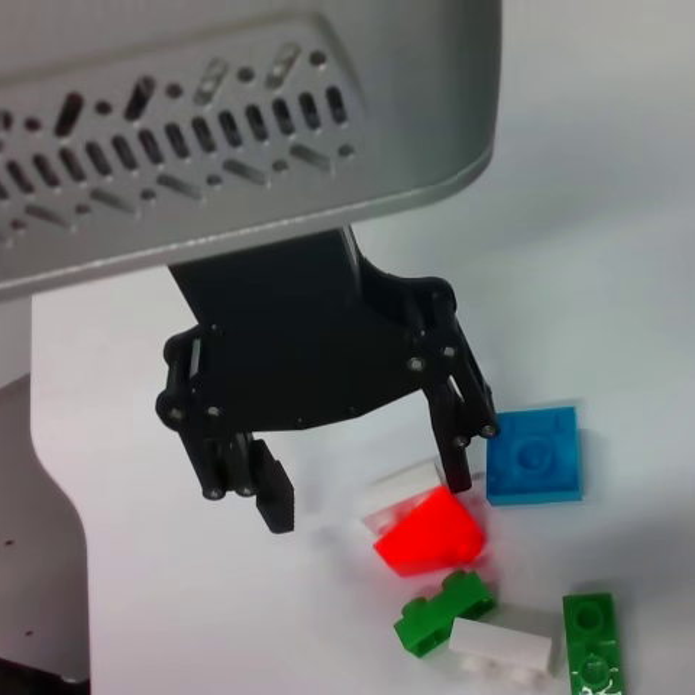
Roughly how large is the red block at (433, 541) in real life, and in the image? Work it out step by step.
True span ≈ 3.1 cm
Opposite edges: (398, 572), (467, 513)
Span in the image = √((467 − 398)² + (572 − 513)²) = 91 px
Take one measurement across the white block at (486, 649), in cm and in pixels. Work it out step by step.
True span ≈ 3.1 cm
Opposite edges: (449, 641), (549, 664)
Span in the image = √((549 − 449)² + (664 − 641)²) = 103 px
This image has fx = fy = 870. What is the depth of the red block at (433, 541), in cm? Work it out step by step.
Depth = focal length × true span ÷ span in the image = 870 × 3.1 ÷ 91 = 29.6 cm
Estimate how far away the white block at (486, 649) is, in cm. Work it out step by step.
Depth = focal length × true span ÷ span in the image = 870 × 3.1 ÷ 103 = 26.2 cm
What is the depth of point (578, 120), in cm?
37.3
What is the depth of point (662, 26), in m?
0.386
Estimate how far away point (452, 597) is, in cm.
27.8
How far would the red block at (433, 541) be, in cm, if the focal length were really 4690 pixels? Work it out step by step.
Depth = focal length × true span ÷ span in the image = 4690 × 3.1 ÷ 91 = 159.8 cm
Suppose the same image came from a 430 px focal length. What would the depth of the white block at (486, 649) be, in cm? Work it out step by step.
Depth = focal length × true span ÷ span in the image = 430 × 3.1 ÷ 103 = 12.9 cm
